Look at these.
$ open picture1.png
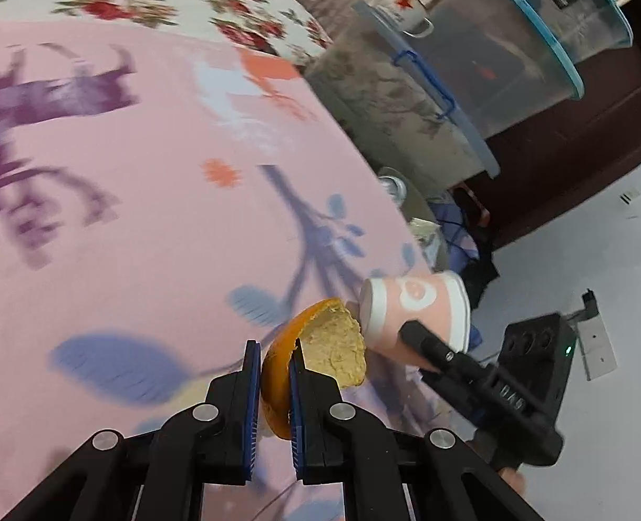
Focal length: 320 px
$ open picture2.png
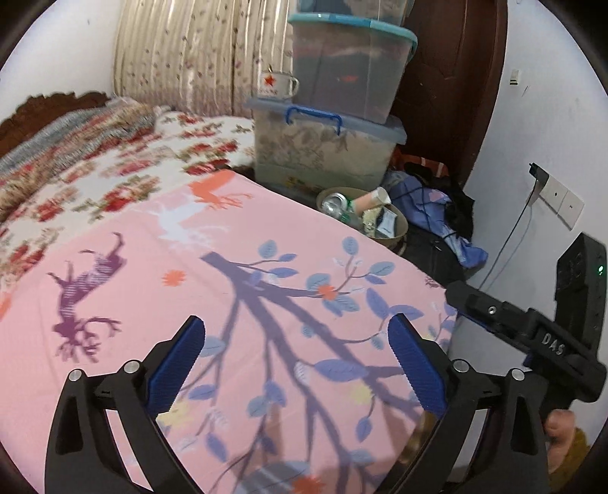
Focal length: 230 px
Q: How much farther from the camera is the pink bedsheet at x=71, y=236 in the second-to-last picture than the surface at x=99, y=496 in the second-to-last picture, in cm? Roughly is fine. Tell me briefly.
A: Approximately 9 cm.
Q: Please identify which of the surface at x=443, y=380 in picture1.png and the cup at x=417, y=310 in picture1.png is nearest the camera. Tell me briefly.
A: The cup at x=417, y=310 in picture1.png is the nearer one.
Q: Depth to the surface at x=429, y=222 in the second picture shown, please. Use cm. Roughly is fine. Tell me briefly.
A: Close to 80 cm.
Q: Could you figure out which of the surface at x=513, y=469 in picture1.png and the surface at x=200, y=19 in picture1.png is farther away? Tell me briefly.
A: Farther: the surface at x=200, y=19 in picture1.png
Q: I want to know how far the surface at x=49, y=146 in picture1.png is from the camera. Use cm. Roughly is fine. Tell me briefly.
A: Its depth is about 14 cm.
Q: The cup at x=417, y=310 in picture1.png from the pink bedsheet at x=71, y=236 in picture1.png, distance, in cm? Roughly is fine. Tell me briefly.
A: Straight line: 22 cm.
